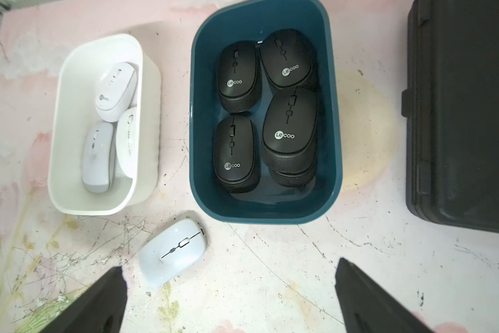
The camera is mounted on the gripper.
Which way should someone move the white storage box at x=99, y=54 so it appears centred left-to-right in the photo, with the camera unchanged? right
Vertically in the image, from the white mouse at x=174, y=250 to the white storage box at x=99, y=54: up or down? up
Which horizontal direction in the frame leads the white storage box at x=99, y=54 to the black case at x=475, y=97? right
